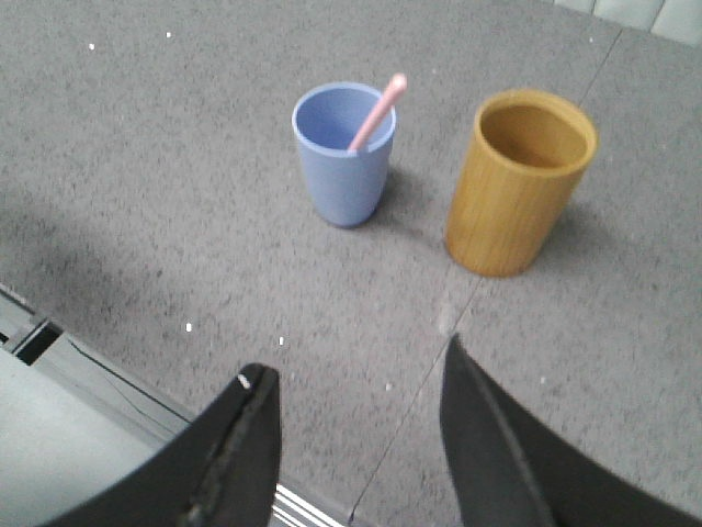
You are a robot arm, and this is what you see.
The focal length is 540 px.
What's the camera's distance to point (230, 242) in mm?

469 millimetres.

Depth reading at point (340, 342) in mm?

415 millimetres.

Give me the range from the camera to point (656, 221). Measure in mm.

483 millimetres.

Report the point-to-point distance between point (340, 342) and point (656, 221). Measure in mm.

303 millimetres.

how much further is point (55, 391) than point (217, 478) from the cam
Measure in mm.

1115 millimetres.

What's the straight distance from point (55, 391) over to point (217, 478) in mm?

1305 millimetres.

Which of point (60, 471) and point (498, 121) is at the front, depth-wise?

Point (498, 121).

